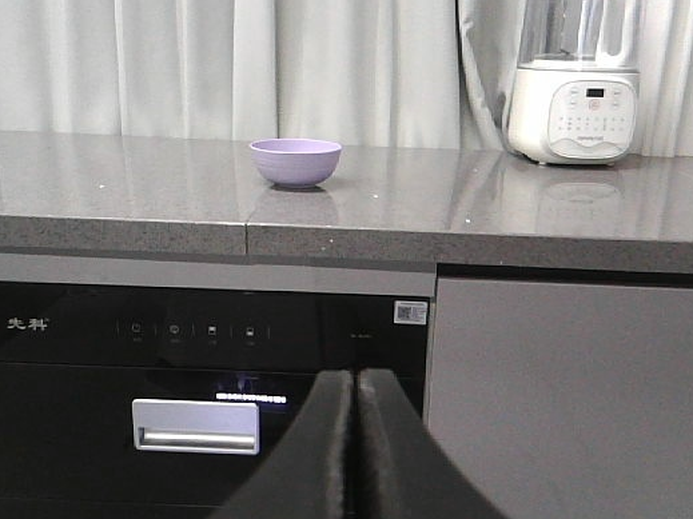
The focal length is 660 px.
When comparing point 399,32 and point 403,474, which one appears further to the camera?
point 399,32

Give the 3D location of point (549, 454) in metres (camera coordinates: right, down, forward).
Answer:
(0.263, 0.253, 0.863)

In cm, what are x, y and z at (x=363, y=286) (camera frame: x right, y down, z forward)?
(2.1, 3.3, 80.6)

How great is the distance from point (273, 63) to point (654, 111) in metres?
0.77

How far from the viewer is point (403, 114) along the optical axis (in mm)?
1375

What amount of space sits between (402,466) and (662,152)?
1416 millimetres

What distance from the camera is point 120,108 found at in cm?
139.3

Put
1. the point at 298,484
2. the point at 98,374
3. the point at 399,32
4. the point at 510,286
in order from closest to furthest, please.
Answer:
the point at 298,484 → the point at 510,286 → the point at 98,374 → the point at 399,32

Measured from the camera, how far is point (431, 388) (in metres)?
0.84

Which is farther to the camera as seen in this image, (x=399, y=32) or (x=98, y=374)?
(x=399, y=32)

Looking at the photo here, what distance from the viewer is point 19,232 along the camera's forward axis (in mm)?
790

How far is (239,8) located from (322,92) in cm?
22.6

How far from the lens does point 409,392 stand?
2.796 feet

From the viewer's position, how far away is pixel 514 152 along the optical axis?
130.7 centimetres

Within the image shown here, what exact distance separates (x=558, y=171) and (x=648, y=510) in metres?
0.56

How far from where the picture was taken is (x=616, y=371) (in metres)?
0.82

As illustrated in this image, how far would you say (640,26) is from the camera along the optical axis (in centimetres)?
113.3

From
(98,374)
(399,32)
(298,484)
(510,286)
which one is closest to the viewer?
(298,484)

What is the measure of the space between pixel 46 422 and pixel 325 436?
0.91 m

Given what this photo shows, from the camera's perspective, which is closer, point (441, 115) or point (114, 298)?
point (114, 298)

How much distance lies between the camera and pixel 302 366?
0.85 metres

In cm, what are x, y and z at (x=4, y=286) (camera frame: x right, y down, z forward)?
(-42.0, 3.3, 82.9)

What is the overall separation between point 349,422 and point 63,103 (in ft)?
4.82
